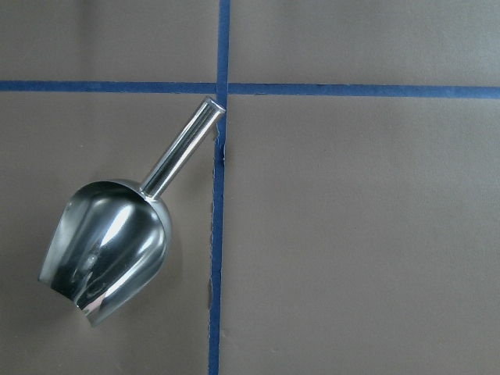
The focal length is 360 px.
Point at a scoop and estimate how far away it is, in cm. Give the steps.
Location: (110, 244)
Opposite edges: (88, 185), (170, 219)
Size in pixels = sqrt((170 - 88)**2 + (219 - 185)**2) = 89 px
Actual size ~ 7.4 cm
Distance from the camera = focal length * actual size / size in pixels = 360 * 7.4 / 89 = 29.9 cm
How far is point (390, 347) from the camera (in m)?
0.332
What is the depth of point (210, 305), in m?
0.343
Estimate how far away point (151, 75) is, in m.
0.336
